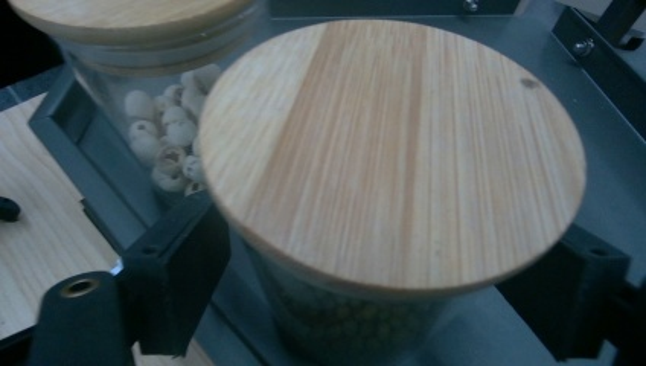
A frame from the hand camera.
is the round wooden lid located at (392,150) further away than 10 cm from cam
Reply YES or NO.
NO

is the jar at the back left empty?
no, it has pale pieces in it

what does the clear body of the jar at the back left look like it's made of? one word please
glass

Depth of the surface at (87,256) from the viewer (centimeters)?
Approx. 24.9 cm

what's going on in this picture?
a gripper's black fingers are on either side of a round-lidded jar, with another jar holding pale, roundish pieces behind it on a dark grey surface.

